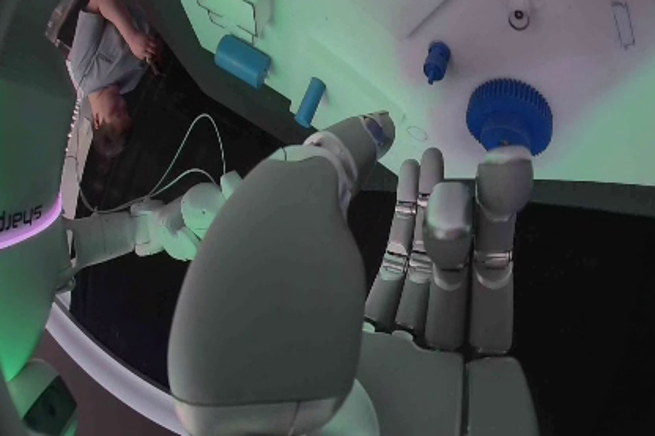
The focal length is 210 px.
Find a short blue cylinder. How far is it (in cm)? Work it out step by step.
Location: (235, 55)
Opposite edges: (235, 74), (251, 46)
Span in pixels = sqrt((251 - 235)**2 + (74 - 46)**2) = 32 px
True span ~ 3.2 cm
Depth = focal length * true span / span in pixels = 210 * 3.2 / 32 = 21.0 cm
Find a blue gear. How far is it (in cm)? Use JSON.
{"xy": [503, 110], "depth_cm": 11.1}
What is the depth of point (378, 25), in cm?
12.1
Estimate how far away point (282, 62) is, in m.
0.21
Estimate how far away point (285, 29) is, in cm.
16.3
